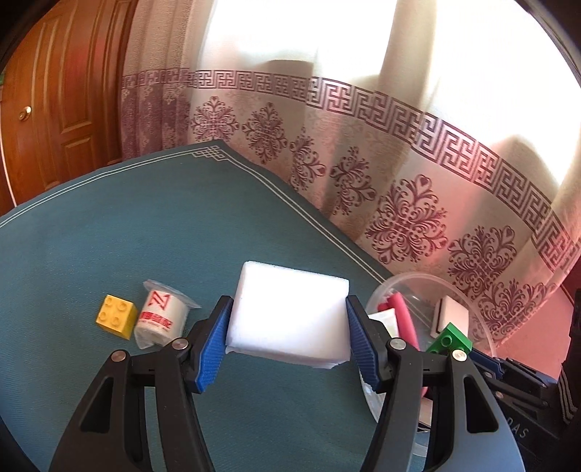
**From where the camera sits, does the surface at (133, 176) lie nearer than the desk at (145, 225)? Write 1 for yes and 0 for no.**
0

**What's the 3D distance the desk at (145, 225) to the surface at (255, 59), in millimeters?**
About 416 mm.

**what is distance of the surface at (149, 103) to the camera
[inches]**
About 17.7 in.

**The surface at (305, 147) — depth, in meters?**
About 0.324 m.

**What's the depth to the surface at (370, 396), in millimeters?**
About 134 mm.

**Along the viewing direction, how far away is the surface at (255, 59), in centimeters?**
About 36.5 cm.

